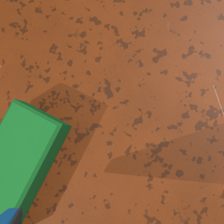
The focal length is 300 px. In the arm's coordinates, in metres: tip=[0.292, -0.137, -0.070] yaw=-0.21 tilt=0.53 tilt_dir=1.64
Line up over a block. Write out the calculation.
Block: at (17, 161)
Going straight down, the gripper lands at: (142, 204)
Gap right in the image ~ -0.055 m
Gap up in the image ~ 0.020 m
Image right, in the arm's axes = (cos(yaw), sin(yaw)) = (cos(-0.21), sin(-0.21)) = (0.978, -0.208)
Image up, in the arm's axes = (-sin(yaw), cos(yaw)) = (0.208, 0.978)
Move = gap right * image right + gap up * image up = -0.055 * (0.978, -0.208) + 0.020 * (0.208, 0.978) = (-0.050, 0.031) m
New position = tip + move = (0.292, -0.137) + (-0.050, 0.031) = (0.242, -0.106) m
Length of the move = sqrt((-0.050)**2 + 0.031**2) = 0.059 m
Lined up to begin with (within 0.02 m)? 0.059 >= 0.02, so no
